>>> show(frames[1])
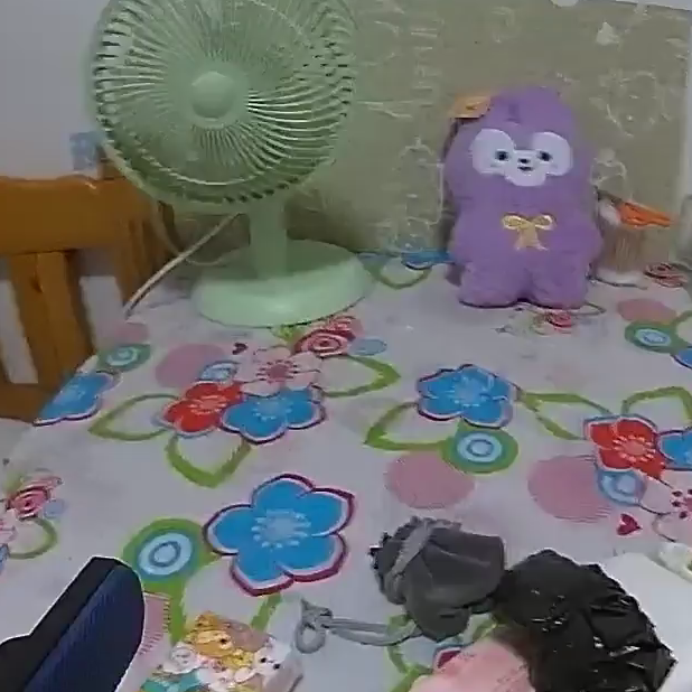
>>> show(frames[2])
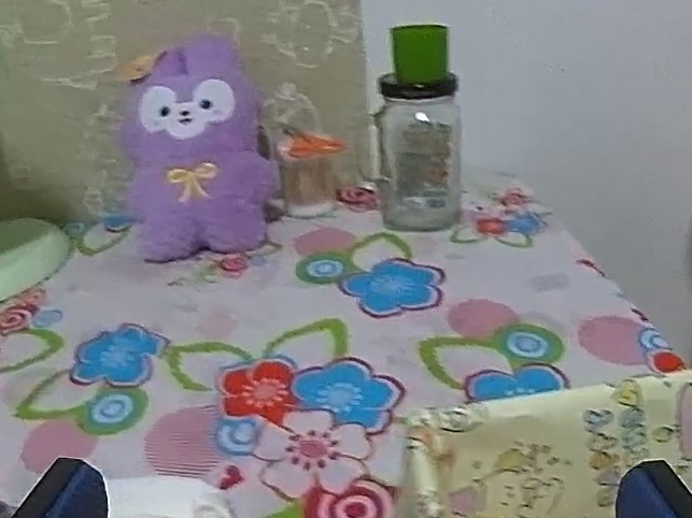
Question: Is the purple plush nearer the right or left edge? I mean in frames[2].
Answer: left

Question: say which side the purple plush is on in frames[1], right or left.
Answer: right

